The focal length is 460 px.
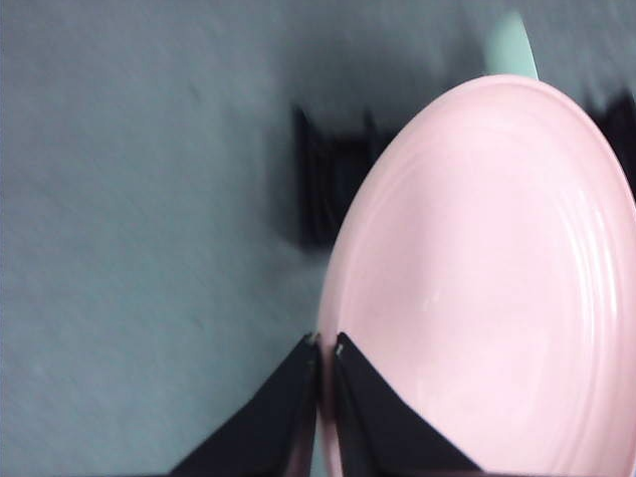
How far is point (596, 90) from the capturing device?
490 mm

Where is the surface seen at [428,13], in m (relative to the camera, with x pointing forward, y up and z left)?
(0.510, 0.251, -0.123)

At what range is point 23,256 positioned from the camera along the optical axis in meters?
0.439

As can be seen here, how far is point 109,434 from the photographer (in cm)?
40.6

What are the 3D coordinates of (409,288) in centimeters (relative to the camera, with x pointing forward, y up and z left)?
(15.3, -1.7, -3.1)

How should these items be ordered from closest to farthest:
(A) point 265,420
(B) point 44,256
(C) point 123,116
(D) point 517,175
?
(A) point 265,420 < (D) point 517,175 < (B) point 44,256 < (C) point 123,116

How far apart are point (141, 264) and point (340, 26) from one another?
0.328 meters

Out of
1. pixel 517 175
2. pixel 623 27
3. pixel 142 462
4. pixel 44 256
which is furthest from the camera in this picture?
pixel 623 27

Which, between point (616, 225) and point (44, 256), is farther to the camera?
point (44, 256)

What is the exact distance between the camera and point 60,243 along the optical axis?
44.2 centimetres

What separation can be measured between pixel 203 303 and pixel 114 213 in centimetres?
12.6

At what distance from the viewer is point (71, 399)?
41.2 centimetres

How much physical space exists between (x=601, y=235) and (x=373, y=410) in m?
0.174

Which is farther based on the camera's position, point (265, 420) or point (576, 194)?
point (576, 194)

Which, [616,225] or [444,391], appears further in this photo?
[616,225]

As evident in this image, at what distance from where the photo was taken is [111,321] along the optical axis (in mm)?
428

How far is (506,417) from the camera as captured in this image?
0.178 m

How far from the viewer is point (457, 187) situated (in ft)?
0.539

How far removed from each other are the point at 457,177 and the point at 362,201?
46 mm

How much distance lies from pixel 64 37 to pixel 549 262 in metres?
0.523

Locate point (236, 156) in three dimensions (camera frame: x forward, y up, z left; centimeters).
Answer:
(46.6, 8.4, 8.3)

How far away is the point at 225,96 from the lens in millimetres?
480

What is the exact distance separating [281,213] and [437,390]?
31.5cm
